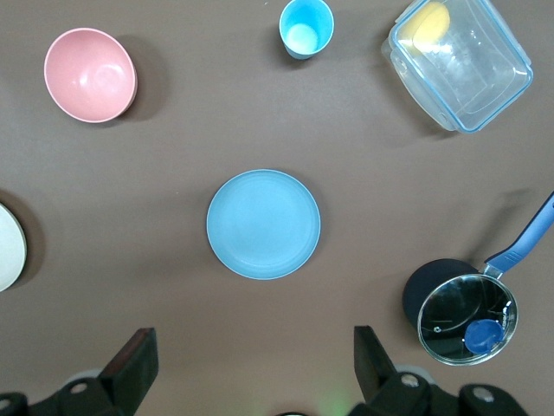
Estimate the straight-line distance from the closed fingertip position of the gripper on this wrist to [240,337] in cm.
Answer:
53.9

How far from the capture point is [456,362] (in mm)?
573

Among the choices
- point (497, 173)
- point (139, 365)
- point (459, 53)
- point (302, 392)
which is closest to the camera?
point (139, 365)

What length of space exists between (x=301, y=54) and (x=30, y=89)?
46.1 cm

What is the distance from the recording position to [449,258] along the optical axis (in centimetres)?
63.1

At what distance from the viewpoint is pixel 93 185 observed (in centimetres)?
59.8

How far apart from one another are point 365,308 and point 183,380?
1.299ft

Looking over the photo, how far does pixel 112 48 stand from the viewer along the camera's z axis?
519 millimetres

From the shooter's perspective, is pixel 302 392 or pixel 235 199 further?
pixel 302 392

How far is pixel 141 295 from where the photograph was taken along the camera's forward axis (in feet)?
2.108

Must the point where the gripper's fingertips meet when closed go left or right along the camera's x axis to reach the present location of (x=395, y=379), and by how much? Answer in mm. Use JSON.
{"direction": "right", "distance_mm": 48}

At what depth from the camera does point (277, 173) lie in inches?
23.38

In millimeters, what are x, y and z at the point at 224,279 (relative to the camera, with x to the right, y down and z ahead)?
(-104, 133, 637)

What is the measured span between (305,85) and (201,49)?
0.182 metres

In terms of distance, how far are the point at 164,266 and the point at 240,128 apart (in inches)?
11.55

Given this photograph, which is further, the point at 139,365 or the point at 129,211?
the point at 129,211

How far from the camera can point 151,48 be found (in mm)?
552

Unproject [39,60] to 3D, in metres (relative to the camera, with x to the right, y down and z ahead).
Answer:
(-0.401, -0.249, 0.554)

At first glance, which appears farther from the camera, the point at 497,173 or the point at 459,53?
the point at 497,173

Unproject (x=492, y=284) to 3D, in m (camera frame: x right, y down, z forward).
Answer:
(0.350, 0.123, 0.543)

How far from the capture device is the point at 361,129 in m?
0.582

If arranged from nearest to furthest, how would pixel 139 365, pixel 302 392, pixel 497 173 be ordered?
pixel 139 365
pixel 497 173
pixel 302 392

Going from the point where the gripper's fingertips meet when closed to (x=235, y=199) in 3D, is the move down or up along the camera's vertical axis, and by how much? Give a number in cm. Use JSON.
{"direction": "up", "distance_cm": 7.7}

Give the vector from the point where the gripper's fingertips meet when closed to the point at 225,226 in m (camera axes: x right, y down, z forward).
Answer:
(-0.087, -0.028, 0.447)

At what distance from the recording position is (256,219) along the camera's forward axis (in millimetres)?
611

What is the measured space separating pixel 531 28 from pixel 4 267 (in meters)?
0.999

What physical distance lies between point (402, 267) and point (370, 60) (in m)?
0.376
